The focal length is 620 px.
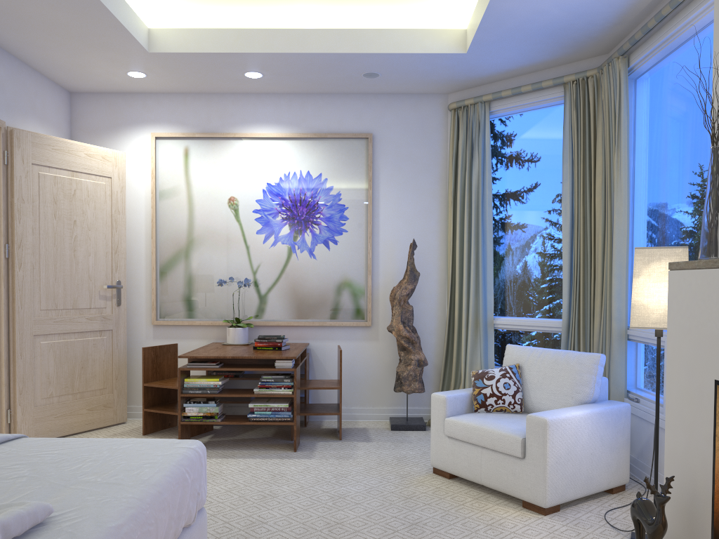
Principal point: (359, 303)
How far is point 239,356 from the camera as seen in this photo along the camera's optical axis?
388cm

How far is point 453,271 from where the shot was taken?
4.70 meters

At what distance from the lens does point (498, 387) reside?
3398 mm

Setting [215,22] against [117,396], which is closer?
[215,22]

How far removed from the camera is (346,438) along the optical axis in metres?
4.23

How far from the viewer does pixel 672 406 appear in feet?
6.78

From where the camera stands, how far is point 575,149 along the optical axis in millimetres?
3986

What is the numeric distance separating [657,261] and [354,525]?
65.4 inches

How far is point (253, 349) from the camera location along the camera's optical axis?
13.9 ft

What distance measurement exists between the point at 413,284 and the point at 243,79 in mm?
1897

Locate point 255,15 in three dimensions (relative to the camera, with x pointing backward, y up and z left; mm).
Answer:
(-3947, 1823, 662)

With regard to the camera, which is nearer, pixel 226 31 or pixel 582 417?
pixel 582 417

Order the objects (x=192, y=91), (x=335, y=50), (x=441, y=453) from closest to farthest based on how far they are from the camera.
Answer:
(x=441, y=453) < (x=335, y=50) < (x=192, y=91)

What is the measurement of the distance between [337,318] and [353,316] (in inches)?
4.9

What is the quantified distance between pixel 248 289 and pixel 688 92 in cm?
314

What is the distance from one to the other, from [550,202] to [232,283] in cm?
240

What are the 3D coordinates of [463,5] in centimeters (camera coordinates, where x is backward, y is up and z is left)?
(-388, 185, -65)

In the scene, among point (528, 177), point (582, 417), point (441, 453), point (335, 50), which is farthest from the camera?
point (528, 177)

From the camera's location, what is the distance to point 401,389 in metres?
4.52

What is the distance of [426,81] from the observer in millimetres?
4422

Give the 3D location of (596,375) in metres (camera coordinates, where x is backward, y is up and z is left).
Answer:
(-3.15, -0.37, -1.20)

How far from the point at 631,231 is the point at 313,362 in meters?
2.42

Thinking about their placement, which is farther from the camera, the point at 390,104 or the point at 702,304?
the point at 390,104
